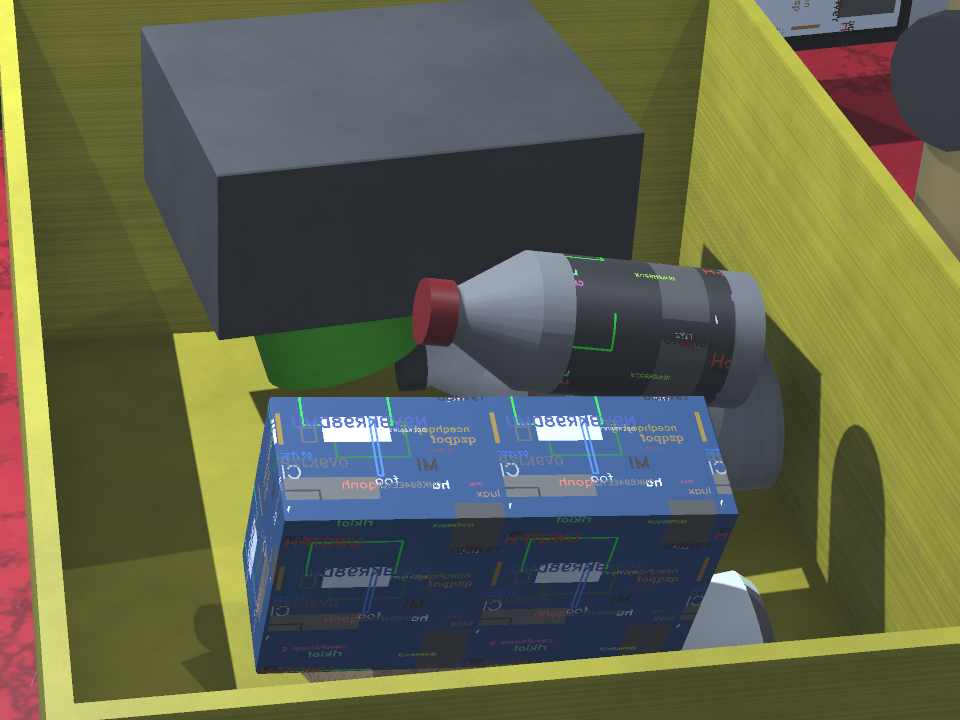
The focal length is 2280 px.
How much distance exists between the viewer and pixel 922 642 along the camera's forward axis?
2.478ft

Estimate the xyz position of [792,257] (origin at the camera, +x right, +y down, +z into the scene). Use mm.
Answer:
(160, -53, 1168)

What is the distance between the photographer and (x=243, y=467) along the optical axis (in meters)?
1.205

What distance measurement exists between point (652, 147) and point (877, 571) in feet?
1.114

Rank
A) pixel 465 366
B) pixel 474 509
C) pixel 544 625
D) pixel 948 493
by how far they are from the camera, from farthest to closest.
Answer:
pixel 465 366
pixel 948 493
pixel 544 625
pixel 474 509

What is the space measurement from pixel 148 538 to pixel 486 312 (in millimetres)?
245

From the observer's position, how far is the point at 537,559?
871mm

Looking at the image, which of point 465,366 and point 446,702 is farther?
point 465,366

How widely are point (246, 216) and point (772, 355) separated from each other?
321mm

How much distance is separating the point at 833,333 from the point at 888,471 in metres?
0.089

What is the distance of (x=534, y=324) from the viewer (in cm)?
100.3

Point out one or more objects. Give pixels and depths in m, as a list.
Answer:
- box (376, 156): 1.039 m

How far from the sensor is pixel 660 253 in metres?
1.357

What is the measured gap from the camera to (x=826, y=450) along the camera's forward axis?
1.135 meters

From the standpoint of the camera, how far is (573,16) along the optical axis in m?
1.264

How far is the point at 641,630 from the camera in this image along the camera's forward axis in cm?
92.0

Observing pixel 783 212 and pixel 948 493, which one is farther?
pixel 783 212

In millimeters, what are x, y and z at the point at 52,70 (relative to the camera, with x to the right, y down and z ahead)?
(-228, -155, 1218)
